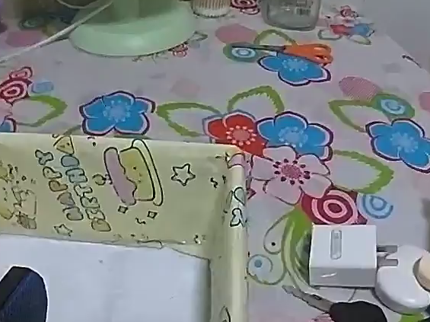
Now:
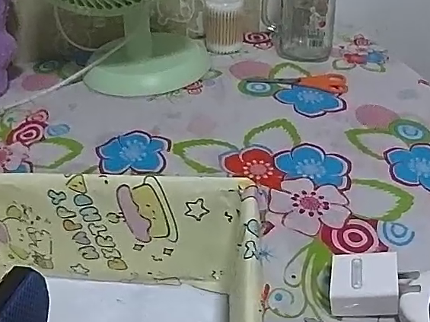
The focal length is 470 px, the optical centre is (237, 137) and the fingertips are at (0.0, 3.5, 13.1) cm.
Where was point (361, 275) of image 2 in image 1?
[340, 245]
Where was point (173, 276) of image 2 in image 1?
[155, 239]
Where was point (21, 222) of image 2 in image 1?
[7, 182]
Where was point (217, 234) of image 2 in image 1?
[201, 200]
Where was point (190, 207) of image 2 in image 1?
[176, 172]
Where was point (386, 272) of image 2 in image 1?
[364, 244]
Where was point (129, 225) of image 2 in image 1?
[114, 187]
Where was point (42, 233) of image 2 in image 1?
[27, 193]
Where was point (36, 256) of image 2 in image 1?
[20, 215]
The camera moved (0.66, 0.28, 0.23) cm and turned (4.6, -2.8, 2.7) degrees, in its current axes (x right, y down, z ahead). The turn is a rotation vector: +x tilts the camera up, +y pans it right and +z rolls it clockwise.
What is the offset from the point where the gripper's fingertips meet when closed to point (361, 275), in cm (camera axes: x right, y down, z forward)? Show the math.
Match in image 1: (340, 245)
Lens distortion: too large to triangulate
Depth by eye: about 29.3 cm
Right of the camera: about 8.2 cm
Down from the camera: about 9.1 cm
Offset = (right, down, depth) - fingertips = (8.2, 9.1, 29.3) - (0.0, 3.5, 13.1) = (8.2, 5.6, 16.2) cm
Would closing now pinch that exact spot? no
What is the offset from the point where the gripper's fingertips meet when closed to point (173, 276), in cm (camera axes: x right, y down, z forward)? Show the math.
Match in image 1: (155, 239)
Lens distortion: too large to triangulate
Depth by eye: about 29.8 cm
Right of the camera: about -4.2 cm
Down from the camera: about 9.1 cm
Offset = (right, down, depth) - fingertips = (-4.2, 9.1, 29.8) - (0.0, 3.5, 13.1) = (-4.2, 5.6, 16.7) cm
Would closing now pinch that exact spot? no
